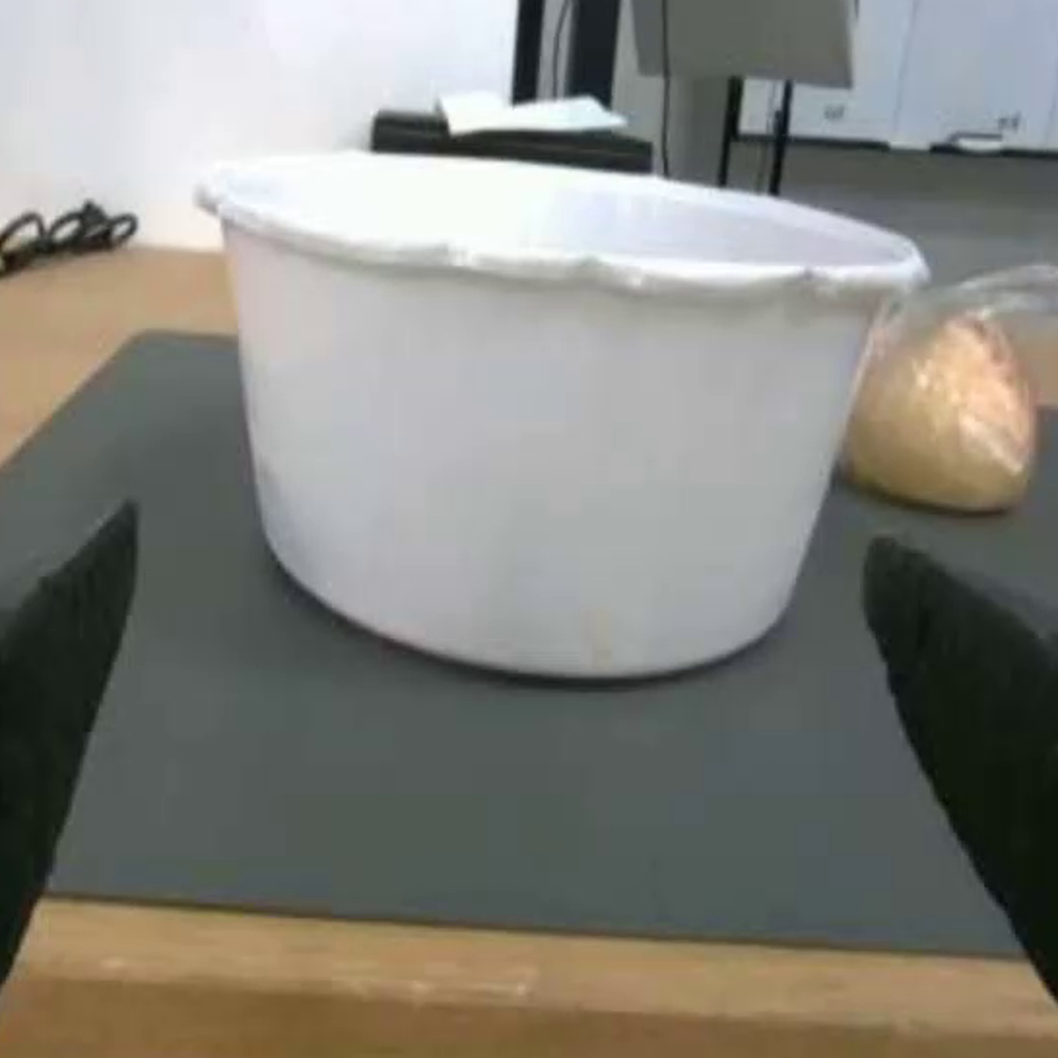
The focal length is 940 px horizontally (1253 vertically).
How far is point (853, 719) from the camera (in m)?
0.28
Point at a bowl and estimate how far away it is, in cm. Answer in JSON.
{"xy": [562, 406], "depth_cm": 23.8}
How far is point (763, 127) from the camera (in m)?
2.71
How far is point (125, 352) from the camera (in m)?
0.53
